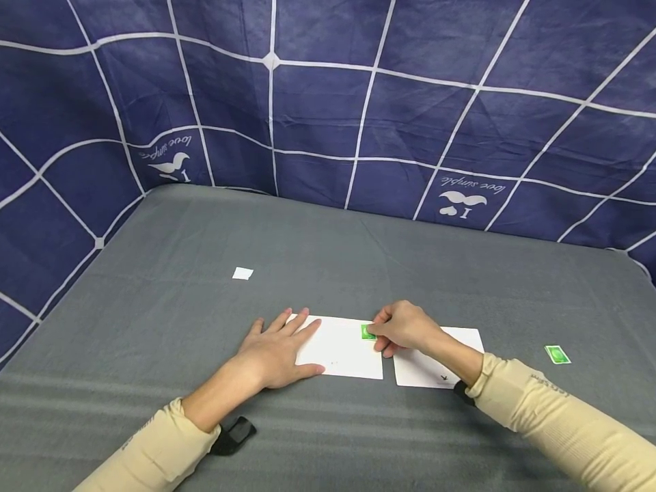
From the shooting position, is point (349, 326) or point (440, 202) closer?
point (349, 326)

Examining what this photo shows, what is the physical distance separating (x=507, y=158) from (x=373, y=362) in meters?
0.438

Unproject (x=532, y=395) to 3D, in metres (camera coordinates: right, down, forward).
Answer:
(0.184, 0.150, 0.288)

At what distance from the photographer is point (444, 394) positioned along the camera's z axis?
426 mm

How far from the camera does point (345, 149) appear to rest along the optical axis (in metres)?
0.556

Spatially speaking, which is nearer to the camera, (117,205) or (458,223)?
(117,205)

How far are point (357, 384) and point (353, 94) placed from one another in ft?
1.550

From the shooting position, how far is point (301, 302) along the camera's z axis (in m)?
0.491

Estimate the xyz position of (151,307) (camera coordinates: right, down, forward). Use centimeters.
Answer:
(-26.0, 10.1, 45.6)

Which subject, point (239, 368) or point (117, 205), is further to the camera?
point (117, 205)

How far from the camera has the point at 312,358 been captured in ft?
1.412

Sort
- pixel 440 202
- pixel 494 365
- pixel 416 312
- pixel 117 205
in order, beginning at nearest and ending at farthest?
pixel 494 365 → pixel 416 312 → pixel 117 205 → pixel 440 202

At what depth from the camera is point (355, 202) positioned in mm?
656

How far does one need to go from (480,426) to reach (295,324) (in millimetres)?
277

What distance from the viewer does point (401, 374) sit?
43.4 centimetres

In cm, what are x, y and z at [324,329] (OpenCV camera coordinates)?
(-0.6, 13.6, 46.3)

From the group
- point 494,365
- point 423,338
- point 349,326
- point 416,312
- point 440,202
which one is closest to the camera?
point 494,365

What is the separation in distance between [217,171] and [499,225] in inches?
24.17

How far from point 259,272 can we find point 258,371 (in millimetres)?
218

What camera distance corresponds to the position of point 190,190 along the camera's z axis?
0.640 m

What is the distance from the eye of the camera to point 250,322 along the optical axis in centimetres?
46.1

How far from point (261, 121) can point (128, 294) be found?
1.198ft

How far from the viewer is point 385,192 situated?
2.097ft
